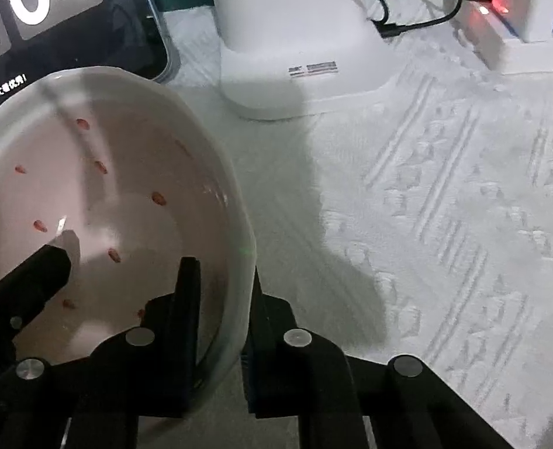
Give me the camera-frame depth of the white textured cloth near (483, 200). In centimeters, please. 15.0cm
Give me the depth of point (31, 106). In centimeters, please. 10.5cm
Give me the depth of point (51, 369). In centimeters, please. 6.4cm
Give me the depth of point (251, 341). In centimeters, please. 8.1cm
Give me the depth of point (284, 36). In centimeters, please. 18.3cm
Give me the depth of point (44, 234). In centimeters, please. 13.2cm
